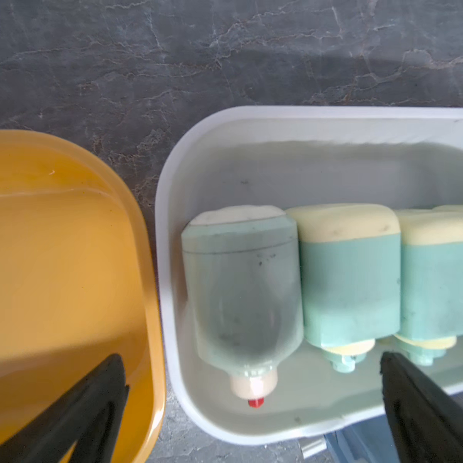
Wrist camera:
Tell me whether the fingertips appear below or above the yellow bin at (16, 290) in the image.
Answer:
below
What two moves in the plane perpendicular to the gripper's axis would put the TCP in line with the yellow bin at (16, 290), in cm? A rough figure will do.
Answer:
15 cm left; 2 cm down
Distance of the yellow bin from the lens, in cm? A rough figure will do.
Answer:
about 16 cm
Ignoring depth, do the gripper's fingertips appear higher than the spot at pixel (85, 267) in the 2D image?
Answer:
no
